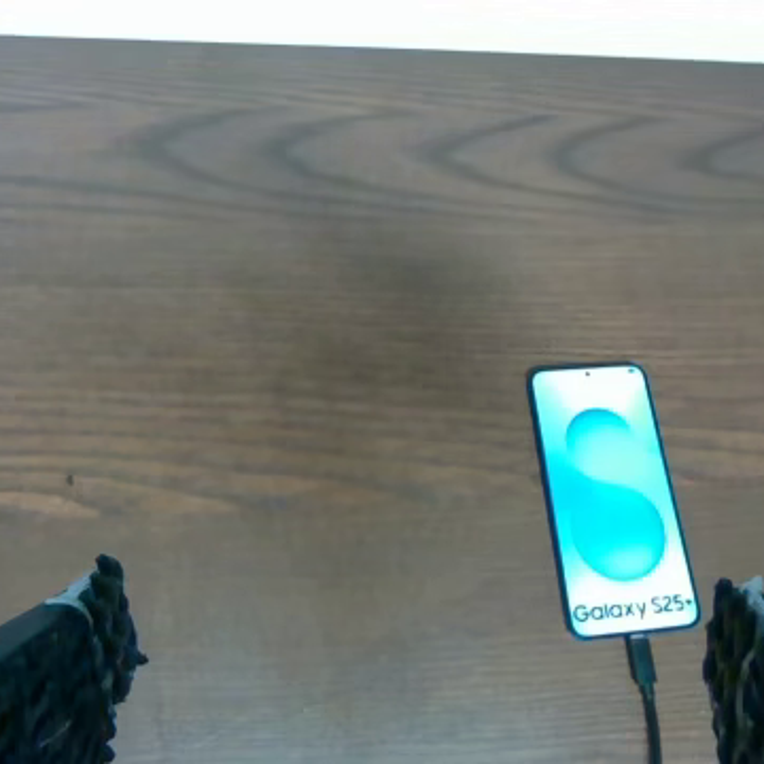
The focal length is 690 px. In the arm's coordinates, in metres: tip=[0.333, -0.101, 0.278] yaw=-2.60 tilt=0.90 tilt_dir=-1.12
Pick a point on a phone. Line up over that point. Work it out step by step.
Phone: at (627, 586)
Where the gripper would land: (353, 680)
Error right in the image ≈ 0.147 m
Error up in the image ≈ 0.049 m
Image right, in the arm's axes = (cos(yaw), sin(yaw)) = (cos(-2.60), sin(-2.60)) = (-0.857, -0.516)
Image up, in the arm's axes = (-sin(yaw), cos(yaw)) = (0.516, -0.857)
Move = error right × image right + error up × image up = 0.147 × (-0.857, -0.516) + 0.049 × (0.516, -0.857) = (-0.101, -0.118) m
Target = tip + move = (0.333, -0.101) + (-0.101, -0.118) = (0.232, -0.219) m
Distance to move = √((-0.101)² + (-0.118)²) = 0.155 m
Lined up before moving (within 0.02 m)? 0.155 ≥ 0.02, so no
